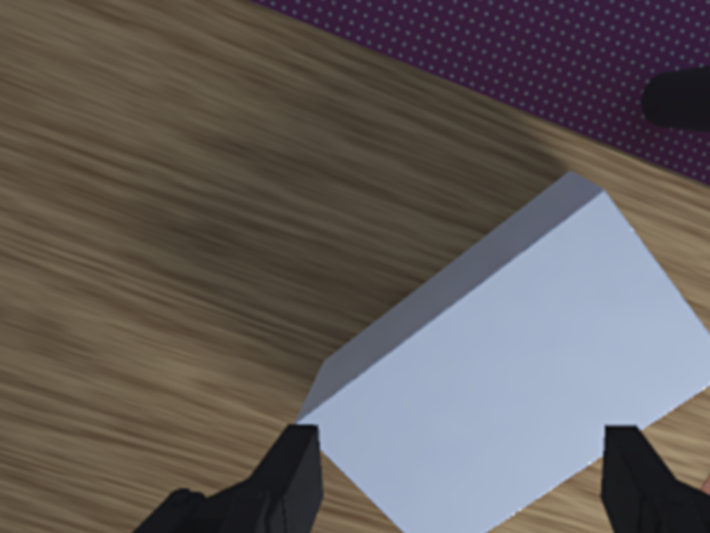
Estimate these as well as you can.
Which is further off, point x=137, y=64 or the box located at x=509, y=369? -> point x=137, y=64
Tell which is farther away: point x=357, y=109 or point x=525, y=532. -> point x=525, y=532
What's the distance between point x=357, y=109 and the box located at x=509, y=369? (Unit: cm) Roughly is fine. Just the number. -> 15
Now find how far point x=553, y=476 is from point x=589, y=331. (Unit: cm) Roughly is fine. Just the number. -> 8
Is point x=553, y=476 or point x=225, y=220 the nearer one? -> point x=553, y=476
